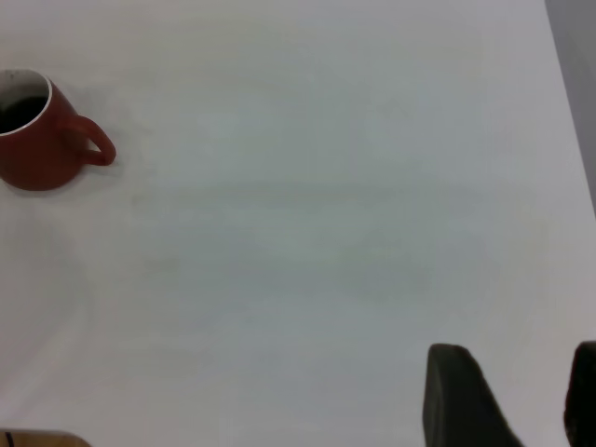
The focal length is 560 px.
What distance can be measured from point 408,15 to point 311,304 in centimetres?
37.7

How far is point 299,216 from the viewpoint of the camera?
1.791 feet

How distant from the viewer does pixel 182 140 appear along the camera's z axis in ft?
1.94

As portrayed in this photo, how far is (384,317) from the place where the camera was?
49.7 cm

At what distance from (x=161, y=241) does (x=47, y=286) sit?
0.11 meters

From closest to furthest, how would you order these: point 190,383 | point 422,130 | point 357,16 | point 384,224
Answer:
1. point 190,383
2. point 384,224
3. point 422,130
4. point 357,16

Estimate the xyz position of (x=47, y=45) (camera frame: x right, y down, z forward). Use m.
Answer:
(-0.281, -0.211, 0.656)

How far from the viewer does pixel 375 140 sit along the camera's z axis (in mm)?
586

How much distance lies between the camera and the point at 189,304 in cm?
50.6

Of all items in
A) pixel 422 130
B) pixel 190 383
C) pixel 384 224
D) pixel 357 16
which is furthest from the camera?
pixel 357 16

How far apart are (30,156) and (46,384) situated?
201mm

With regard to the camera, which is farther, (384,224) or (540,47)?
(540,47)

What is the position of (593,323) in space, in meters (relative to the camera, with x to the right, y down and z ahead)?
(0.257, 0.082, 0.490)

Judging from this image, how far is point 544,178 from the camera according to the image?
559 mm

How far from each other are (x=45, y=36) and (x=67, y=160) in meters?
0.21

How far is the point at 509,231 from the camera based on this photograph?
53.3cm

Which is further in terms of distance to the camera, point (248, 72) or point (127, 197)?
point (248, 72)

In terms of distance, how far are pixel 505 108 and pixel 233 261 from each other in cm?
32.8

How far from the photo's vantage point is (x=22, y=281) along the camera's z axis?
0.52 meters

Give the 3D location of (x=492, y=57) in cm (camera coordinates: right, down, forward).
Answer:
(22.1, -19.0, 63.4)

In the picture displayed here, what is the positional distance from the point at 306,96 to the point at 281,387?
1.023ft

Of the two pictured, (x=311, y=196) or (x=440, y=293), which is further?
(x=311, y=196)

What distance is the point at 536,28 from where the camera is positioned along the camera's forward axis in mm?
654
